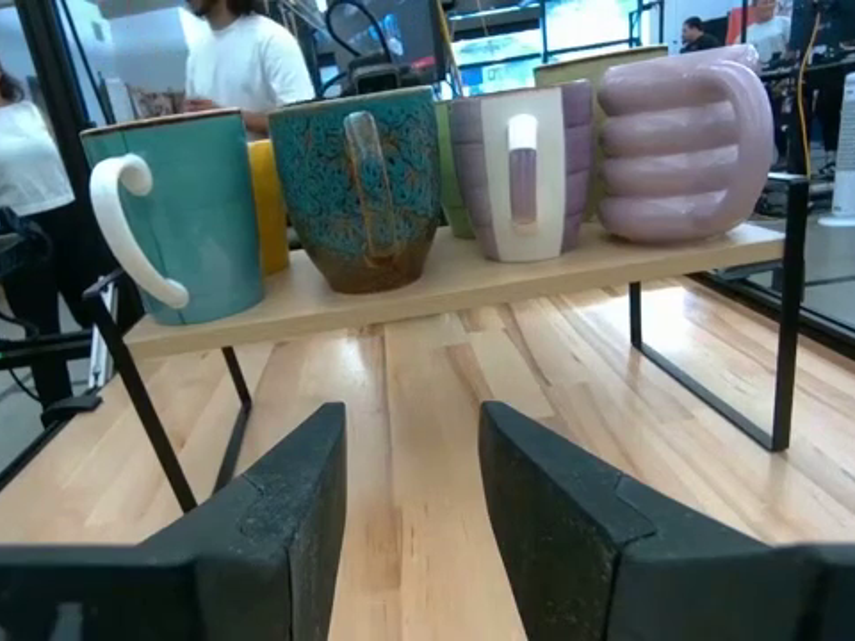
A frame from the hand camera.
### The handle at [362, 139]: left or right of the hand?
It's left for the handle at [362, 139].

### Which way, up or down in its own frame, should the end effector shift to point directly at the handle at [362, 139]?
Move up.

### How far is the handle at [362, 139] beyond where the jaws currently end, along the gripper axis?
Roughly 21.9 cm ahead of the tips.

